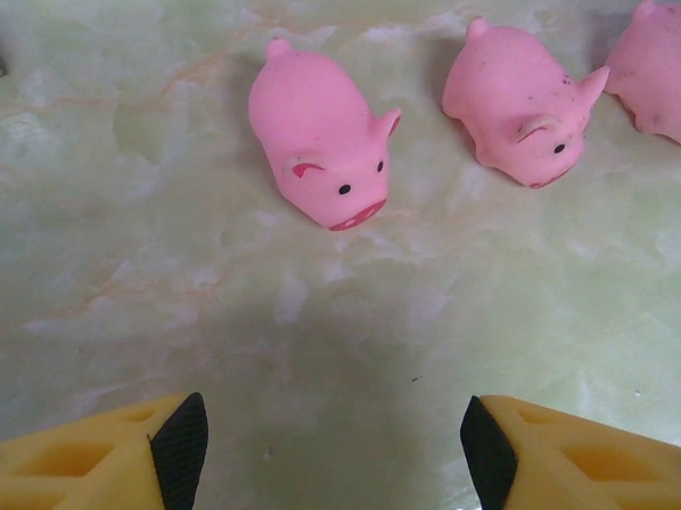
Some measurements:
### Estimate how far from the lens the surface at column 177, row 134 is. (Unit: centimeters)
Around 12.7 centimeters

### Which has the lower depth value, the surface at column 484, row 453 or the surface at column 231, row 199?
The surface at column 484, row 453

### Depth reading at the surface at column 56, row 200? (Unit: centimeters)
Around 11.8 centimeters

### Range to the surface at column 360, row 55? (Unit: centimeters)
Around 14.2 centimeters

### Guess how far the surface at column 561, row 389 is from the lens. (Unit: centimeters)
Around 12.9 centimeters

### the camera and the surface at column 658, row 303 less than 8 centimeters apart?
No

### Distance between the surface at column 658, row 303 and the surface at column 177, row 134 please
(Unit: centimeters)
Around 15.5 centimeters

